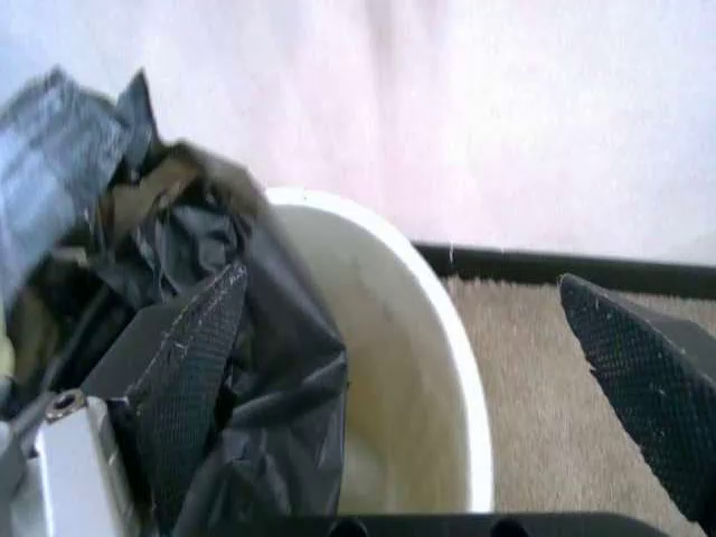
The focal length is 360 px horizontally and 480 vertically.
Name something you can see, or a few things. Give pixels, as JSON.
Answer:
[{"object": "bag film", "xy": [281, 368]}]

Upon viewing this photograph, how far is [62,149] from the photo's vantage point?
17.8cm

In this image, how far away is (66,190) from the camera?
0.582 ft

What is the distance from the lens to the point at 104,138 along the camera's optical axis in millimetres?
182

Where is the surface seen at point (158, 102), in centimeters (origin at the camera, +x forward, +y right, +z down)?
(44.5, -24.2, -15.7)

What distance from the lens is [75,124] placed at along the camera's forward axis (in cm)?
17.9

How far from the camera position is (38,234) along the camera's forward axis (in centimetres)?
17.3

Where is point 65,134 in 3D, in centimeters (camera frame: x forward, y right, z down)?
(17.8, -14.3, -5.1)

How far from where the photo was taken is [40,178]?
17.5 centimetres

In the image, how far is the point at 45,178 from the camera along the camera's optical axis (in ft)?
0.575

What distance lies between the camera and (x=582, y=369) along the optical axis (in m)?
0.507
